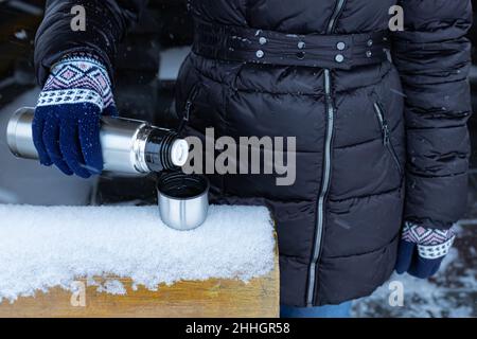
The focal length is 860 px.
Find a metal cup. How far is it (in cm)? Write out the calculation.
Location: (182, 199)
Edge pixels: (176, 172), (190, 229)
Apparent span = √((190 − 176)² + (229 − 172)²) = 59 px
Actual span ≈ 8.3 cm
Depth = focal length × actual span / apparent span = 860 × 8.3 / 59 = 121.0 cm
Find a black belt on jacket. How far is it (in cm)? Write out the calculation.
Location: (289, 47)
Edge pixels: (194, 42), (385, 53)
Apparent span = √((385 − 194)² + (53 − 42)²) = 191 px
Actual span ≈ 29.5 cm
Depth = focal length × actual span / apparent span = 860 × 29.5 / 191 = 132.8 cm
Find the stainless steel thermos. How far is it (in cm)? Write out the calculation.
Location: (115, 143)
Edge pixels: (6, 130), (187, 152)
Apparent span = √((187 − 6)² + (152 − 130)²) = 182 px
Actual span ≈ 24.8 cm
Depth = focal length × actual span / apparent span = 860 × 24.8 / 182 = 117.2 cm
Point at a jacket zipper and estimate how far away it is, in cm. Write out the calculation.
Location: (387, 135)
Edge pixels: (376, 102), (400, 174)
Apparent span = √((400 − 376)² + (174 − 102)²) = 76 px
Actual span ≈ 12.3 cm
Depth = focal length × actual span / apparent span = 860 × 12.3 / 76 = 139.2 cm
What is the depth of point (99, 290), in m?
1.142
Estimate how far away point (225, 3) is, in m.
1.329
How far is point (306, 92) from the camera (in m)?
1.341
